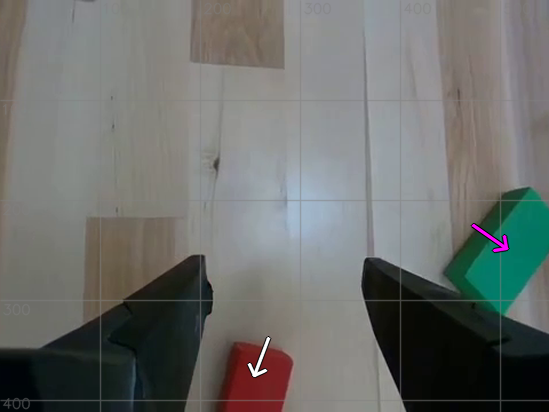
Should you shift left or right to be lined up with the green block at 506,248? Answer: right
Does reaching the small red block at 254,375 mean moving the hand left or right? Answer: left
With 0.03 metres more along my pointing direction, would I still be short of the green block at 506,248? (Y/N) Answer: Y
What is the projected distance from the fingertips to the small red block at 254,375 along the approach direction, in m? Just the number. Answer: 0.021
